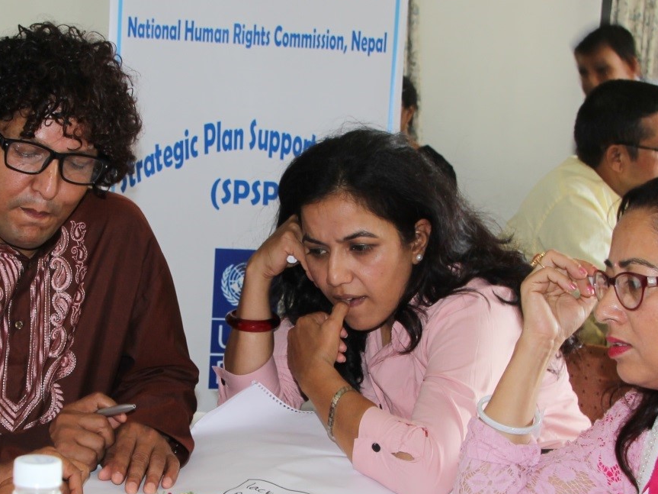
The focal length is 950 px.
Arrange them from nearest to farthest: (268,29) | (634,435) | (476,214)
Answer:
1. (634,435)
2. (476,214)
3. (268,29)

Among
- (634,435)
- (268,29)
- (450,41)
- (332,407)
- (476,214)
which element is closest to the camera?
(634,435)

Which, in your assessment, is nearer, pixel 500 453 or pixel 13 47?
pixel 500 453

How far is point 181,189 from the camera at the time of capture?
3.89 meters

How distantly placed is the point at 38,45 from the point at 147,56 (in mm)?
1518

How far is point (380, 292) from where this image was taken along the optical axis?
2222 mm

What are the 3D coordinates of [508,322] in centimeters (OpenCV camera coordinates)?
(40, 17, 212)

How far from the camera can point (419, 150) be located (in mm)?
2523

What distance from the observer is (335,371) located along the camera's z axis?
6.91ft

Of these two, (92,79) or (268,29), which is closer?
(92,79)

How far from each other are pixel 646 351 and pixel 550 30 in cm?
460

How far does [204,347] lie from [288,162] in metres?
0.85

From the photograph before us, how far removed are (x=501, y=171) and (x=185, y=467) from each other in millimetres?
4271

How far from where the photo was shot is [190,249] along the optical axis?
3.90m

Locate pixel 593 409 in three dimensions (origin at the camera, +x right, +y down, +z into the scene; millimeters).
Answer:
(819, 504, 3015)

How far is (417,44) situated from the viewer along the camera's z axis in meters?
5.45

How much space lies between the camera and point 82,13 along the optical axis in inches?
193

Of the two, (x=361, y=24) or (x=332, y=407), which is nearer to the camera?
(x=332, y=407)

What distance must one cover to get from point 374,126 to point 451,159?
192 centimetres

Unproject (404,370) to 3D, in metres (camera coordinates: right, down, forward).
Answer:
(0.18, 0.29, 2.23)

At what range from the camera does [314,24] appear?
12.8 ft

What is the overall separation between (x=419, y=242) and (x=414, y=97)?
2.98 meters

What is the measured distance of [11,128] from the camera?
6.90 feet
